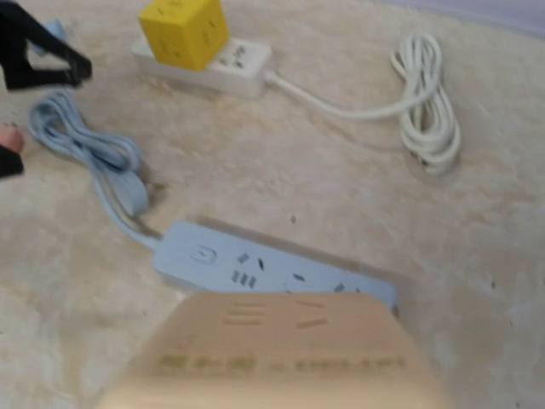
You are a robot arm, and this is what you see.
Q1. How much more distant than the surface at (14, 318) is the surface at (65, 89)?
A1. The surface at (65, 89) is farther by 6.0 inches.

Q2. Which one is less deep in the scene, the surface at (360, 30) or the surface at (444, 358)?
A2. That's the surface at (444, 358).

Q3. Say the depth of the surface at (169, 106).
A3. Depth: 17.3 inches.

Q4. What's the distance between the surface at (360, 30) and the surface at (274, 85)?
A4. Around 5.0 inches.

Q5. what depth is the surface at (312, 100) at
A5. Roughly 15.3 inches.

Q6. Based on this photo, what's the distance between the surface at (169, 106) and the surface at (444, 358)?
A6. 13.6 inches

